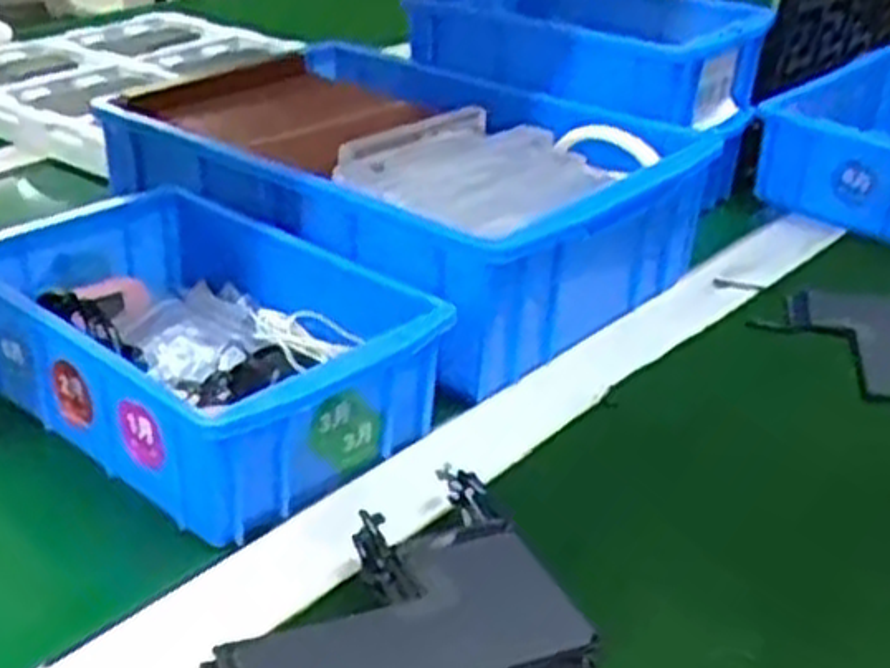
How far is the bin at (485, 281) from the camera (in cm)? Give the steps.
Opposite edges: (93, 112), (692, 256)
Actual size ≈ 34.1 cm
Size in the image = √((692 - 93)² + (256 - 112)²) = 616 px
Focal length ≈ 1160 px
Distance = focal length × actual size / size in the image = 1160 × 34.1 / 616 = 64.2 cm
